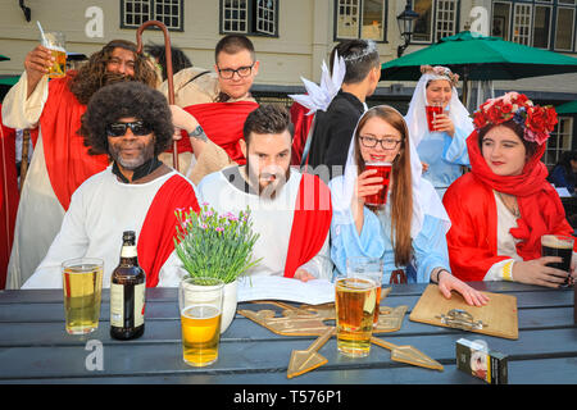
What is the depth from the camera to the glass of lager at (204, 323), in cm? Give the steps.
Edge pixels: (203, 279), (197, 367)
Real size parallel to the image plane: about 24.8 cm
Size in the image = sqrt((203 - 197)^2 + (367 - 279)^2) = 88 px
Focal length: about 450 px
Depth = focal length * real size / size in the image = 450 * 24.8 / 88 = 126.8 cm
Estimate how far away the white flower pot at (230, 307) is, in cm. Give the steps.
Edge pixels: (231, 282), (227, 330)
Real size parallel to the image plane: about 15.5 cm
Size in the image = sqrt((231 - 227)^2 + (330 - 282)^2) = 48 px
Depth = focal length * real size / size in the image = 450 * 15.5 / 48 = 145.3 cm
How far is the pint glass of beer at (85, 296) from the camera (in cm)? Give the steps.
Edge pixels: (82, 258), (82, 334)
Real size parallel to the image plane: about 24.4 cm
Size in the image = 334 - 258 = 76 px
Depth = focal length * real size / size in the image = 450 * 24.4 / 76 = 144.5 cm
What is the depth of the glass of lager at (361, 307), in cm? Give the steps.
Edge pixels: (361, 256), (351, 357)
Real size parallel to the image plane: about 29.6 cm
Size in the image = sqrt((361 - 351)^2 + (357 - 256)^2) = 101 px
Depth = focal length * real size / size in the image = 450 * 29.6 / 101 = 131.9 cm
